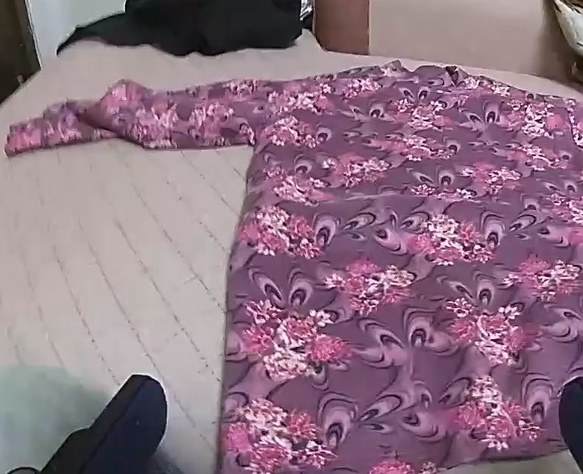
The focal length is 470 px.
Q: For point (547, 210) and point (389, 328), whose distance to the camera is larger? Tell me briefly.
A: Point (547, 210) lies farther out.
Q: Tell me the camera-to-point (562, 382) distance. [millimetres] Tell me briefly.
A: Somewhere near 248 mm.
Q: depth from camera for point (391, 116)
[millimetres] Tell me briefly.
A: Looks like 539 mm.
